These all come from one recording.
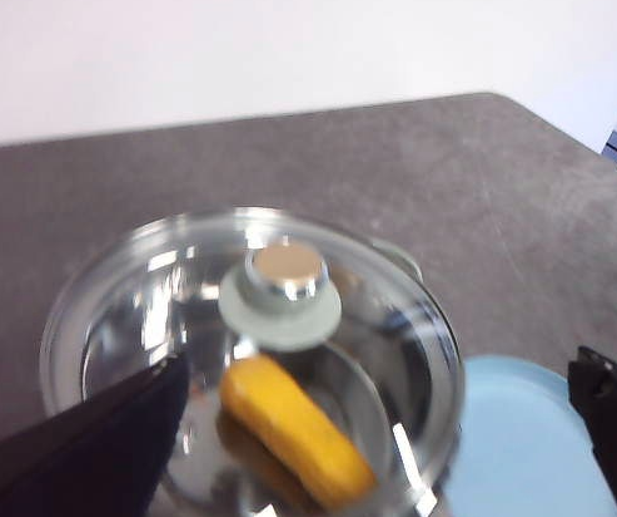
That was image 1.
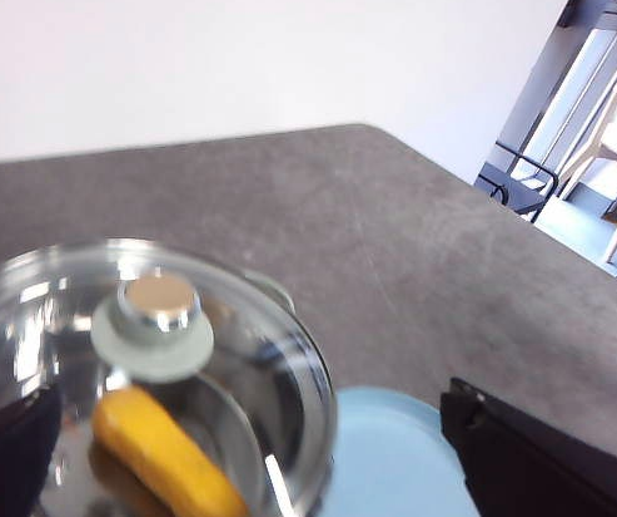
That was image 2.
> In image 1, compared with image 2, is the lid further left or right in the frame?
right
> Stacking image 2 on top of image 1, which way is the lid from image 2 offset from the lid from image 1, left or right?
left
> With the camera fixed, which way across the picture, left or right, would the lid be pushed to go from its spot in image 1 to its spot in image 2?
left
